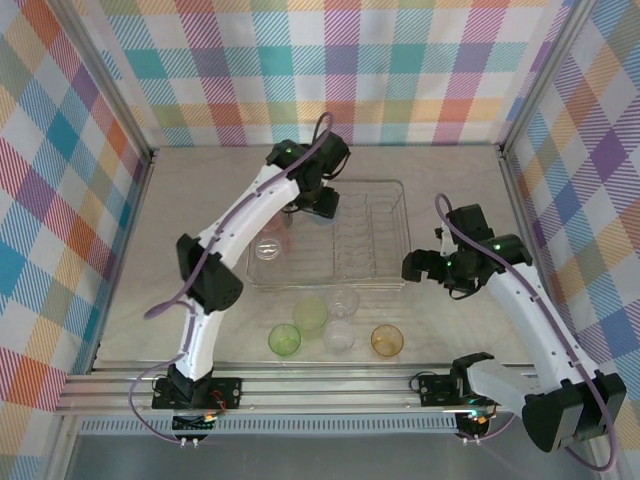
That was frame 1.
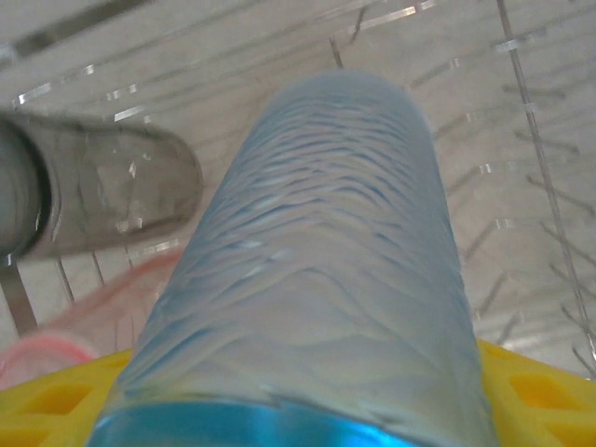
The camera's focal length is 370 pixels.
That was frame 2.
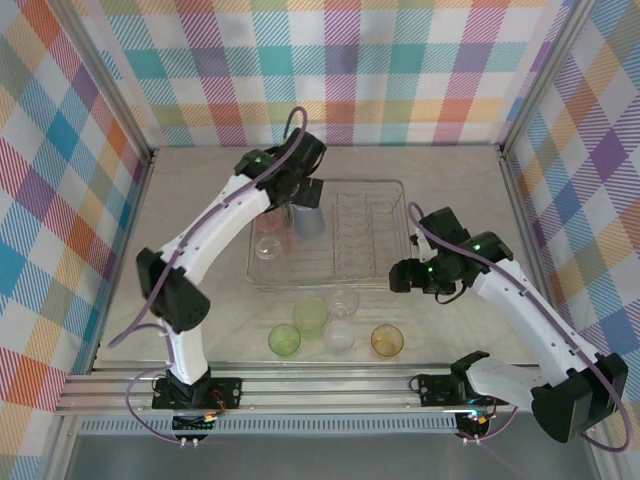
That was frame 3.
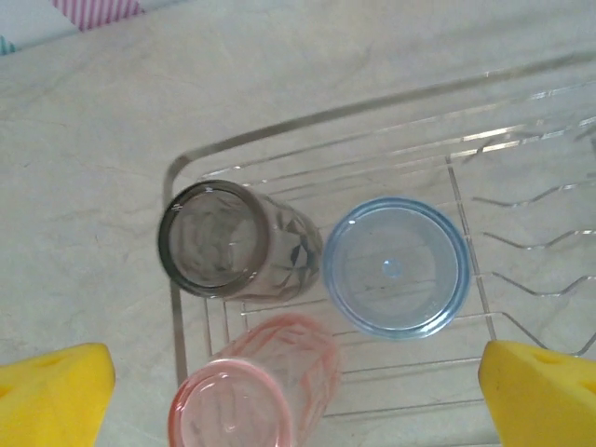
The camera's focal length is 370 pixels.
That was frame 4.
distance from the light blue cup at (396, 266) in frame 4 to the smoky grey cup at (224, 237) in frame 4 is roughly 8.3 centimetres
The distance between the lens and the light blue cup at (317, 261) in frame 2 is 6.6 centimetres.
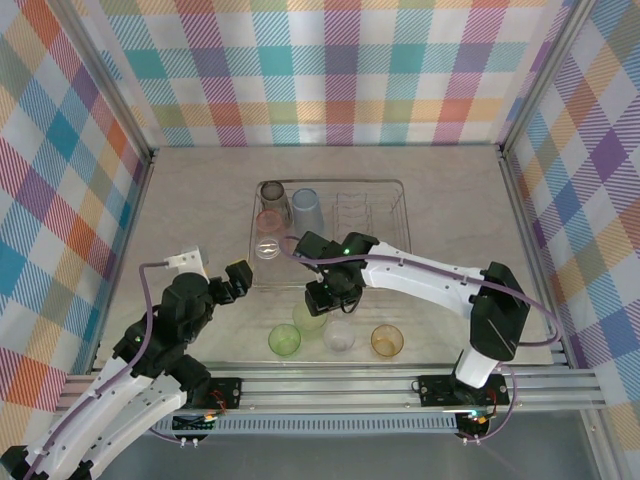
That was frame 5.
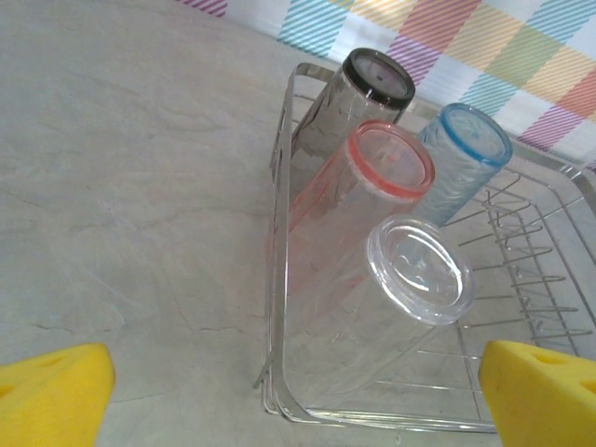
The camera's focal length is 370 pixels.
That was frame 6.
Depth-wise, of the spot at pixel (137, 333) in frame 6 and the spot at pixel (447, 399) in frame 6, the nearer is the spot at pixel (137, 333) in frame 6.
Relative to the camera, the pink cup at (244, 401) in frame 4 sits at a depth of 16.9 centimetres.
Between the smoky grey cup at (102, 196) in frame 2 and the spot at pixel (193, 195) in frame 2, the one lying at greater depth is the spot at pixel (193, 195) in frame 2.
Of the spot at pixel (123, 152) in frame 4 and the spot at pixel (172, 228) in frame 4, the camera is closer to the spot at pixel (172, 228) in frame 4.
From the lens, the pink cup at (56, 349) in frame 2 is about 13.5 centimetres away.
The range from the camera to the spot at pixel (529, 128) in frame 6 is 72.5 centimetres.
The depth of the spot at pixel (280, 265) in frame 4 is 20.1 centimetres.
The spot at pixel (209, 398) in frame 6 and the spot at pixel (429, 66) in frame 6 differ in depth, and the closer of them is the spot at pixel (209, 398) in frame 6.
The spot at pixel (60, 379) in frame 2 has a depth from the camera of 6.9 centimetres.
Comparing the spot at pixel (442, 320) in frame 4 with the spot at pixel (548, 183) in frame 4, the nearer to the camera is the spot at pixel (442, 320) in frame 4.
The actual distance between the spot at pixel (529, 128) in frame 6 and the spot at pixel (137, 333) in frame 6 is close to 79.5 centimetres.
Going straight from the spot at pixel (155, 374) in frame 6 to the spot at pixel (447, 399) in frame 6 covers 25.9 centimetres.
